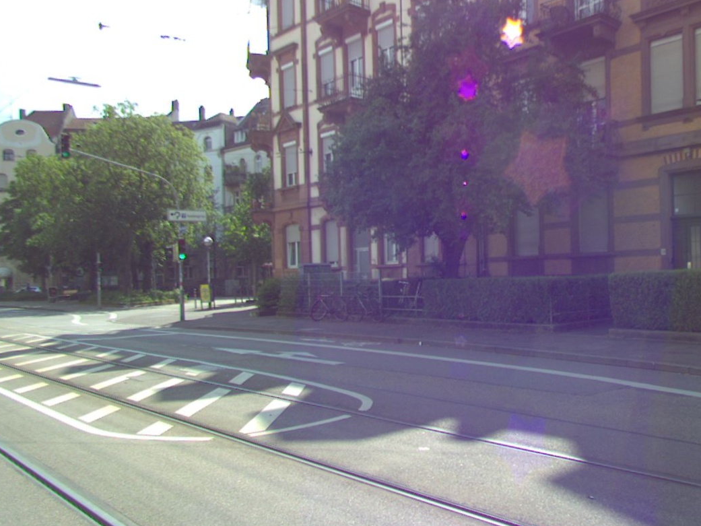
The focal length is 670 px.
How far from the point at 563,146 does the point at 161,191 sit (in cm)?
3935

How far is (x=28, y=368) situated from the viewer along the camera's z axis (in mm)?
13569

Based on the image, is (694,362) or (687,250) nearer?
(694,362)

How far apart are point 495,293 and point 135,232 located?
124ft

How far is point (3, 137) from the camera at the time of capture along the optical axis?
8518 centimetres

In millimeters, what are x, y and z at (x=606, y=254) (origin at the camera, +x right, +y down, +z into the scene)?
(7400, -259, 18607)

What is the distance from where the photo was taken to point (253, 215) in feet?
109

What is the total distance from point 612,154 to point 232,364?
1188 centimetres

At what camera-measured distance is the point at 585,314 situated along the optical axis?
1501 cm

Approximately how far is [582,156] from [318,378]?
27.3ft

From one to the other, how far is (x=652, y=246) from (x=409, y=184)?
7.08 meters

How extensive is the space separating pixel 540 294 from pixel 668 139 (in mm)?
6488

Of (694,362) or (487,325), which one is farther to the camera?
(487,325)

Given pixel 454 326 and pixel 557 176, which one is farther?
pixel 454 326

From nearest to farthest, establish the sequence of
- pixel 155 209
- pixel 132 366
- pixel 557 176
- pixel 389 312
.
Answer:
pixel 132 366 < pixel 557 176 < pixel 389 312 < pixel 155 209

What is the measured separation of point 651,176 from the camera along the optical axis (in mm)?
17609

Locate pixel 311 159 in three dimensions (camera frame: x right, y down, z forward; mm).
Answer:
(-1656, -4548, 31130)

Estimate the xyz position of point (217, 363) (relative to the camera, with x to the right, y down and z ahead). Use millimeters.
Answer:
(-2345, 1776, 12684)

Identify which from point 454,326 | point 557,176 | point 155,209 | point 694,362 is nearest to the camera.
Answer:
point 694,362

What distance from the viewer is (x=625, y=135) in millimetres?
18239

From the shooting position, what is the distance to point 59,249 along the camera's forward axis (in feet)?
172

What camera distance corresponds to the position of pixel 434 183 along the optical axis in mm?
15527

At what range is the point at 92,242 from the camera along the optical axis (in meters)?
45.1
